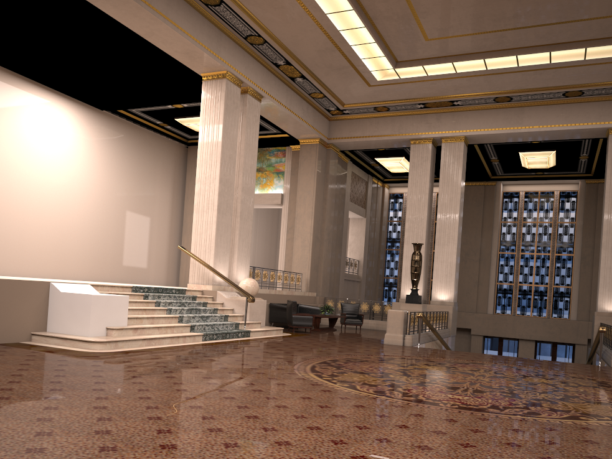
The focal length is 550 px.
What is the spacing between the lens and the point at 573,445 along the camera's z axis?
13.7 feet

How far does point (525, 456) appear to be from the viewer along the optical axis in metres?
3.75

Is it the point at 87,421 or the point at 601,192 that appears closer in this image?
the point at 87,421

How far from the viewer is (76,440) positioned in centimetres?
346

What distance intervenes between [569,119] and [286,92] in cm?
830

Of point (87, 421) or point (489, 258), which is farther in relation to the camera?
point (489, 258)

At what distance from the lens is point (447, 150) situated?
18.0 m

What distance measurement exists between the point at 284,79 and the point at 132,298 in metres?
8.50

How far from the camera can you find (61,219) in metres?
16.3

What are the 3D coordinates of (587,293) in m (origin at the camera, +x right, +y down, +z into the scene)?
(11.21, 2.53, 21.62)

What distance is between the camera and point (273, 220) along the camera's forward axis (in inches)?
1105

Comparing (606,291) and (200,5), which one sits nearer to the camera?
(200,5)

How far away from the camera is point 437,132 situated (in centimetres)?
1799

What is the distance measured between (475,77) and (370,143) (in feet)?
15.0

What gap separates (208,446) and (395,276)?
22632 millimetres

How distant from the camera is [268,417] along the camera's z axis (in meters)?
4.47

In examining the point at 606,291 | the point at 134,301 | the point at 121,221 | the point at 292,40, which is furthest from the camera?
the point at 121,221

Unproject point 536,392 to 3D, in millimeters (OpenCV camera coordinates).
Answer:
(2964, 2078, 6822)

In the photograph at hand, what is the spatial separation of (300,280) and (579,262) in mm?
11749

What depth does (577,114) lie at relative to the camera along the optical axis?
16351 millimetres

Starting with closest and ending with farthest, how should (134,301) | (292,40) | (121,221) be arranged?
(134,301) → (292,40) → (121,221)

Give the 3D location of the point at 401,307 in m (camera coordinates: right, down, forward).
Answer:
(2.87, 2.33, 16.24)

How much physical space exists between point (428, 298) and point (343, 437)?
21559mm
